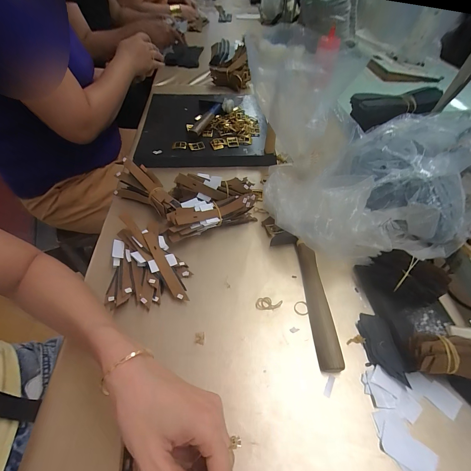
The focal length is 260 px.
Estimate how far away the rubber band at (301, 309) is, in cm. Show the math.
Opposite edges: (300, 300), (300, 315)
True size ≈ 2.1 cm
Apparent size = 315 - 300 = 15 px
Depth = focal length · true size / apparent size = 260 · 2.1 / 15 = 36.4 cm
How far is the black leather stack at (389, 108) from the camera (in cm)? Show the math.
Opposite edges: (350, 103), (442, 94)
True size ≈ 19.1 cm
Apparent size = √((442 - 350)² + (103 - 94)²) = 92 px
Depth = focal length · true size / apparent size = 260 · 19.1 / 92 = 54.0 cm
